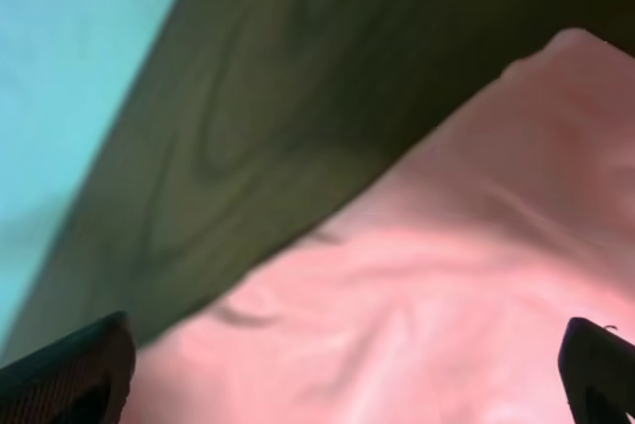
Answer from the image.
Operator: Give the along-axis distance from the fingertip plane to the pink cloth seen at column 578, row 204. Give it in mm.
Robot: 68
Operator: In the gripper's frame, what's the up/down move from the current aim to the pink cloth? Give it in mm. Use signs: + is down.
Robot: -3
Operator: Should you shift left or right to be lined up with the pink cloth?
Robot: right
